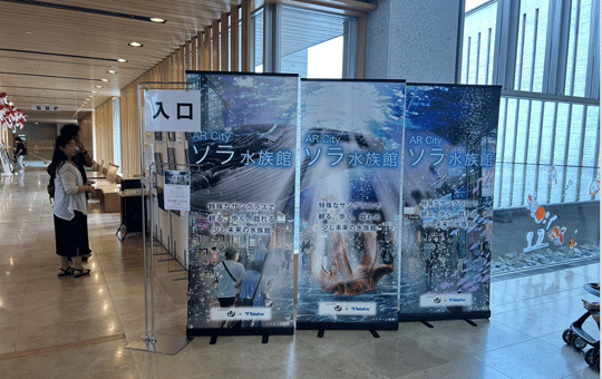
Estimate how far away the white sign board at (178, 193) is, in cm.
343.2
